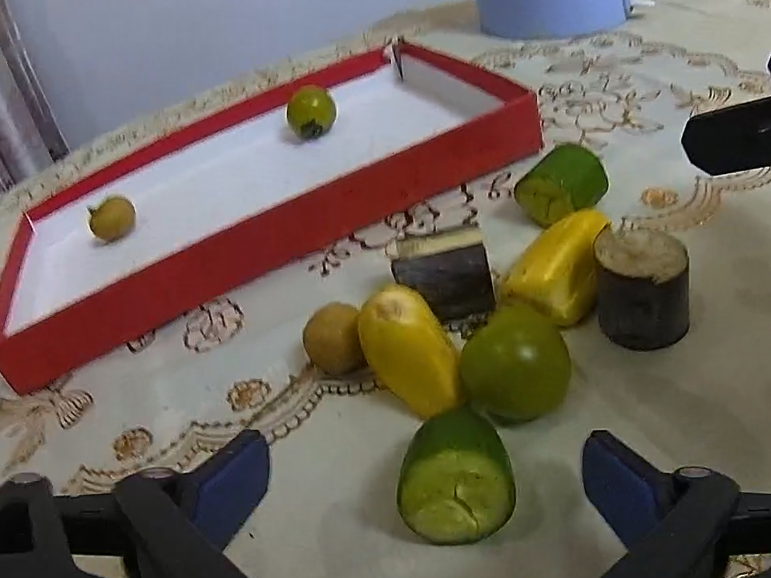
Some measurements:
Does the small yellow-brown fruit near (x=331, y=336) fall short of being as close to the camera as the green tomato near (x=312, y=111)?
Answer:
no
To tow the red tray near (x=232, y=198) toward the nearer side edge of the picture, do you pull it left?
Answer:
yes
